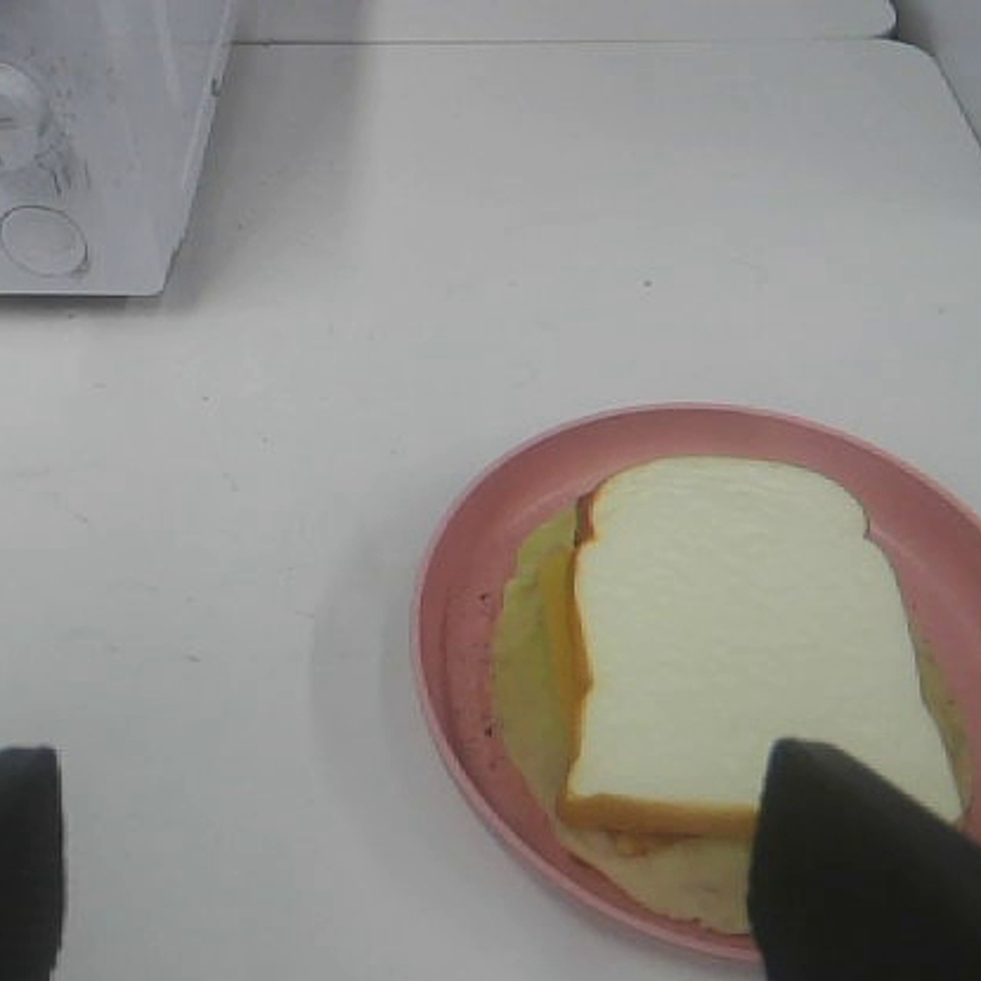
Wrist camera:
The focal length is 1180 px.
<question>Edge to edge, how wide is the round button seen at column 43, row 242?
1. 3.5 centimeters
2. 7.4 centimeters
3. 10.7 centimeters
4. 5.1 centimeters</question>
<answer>1.</answer>
